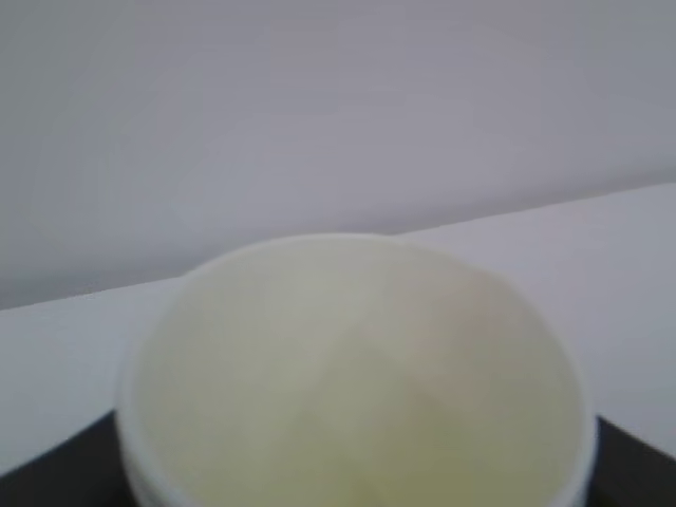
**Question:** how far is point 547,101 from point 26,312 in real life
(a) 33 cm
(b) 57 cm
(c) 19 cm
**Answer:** (a) 33 cm

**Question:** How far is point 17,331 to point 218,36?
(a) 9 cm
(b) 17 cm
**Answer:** (b) 17 cm

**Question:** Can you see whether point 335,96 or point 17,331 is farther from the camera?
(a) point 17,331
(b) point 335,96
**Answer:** (b) point 335,96

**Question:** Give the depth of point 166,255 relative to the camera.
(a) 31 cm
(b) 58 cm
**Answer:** (a) 31 cm

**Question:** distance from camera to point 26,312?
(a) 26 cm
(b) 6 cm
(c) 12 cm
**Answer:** (a) 26 cm

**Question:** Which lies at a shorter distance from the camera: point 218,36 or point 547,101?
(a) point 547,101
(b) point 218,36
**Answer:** (b) point 218,36

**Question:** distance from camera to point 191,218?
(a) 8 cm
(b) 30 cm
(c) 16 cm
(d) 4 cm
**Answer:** (b) 30 cm

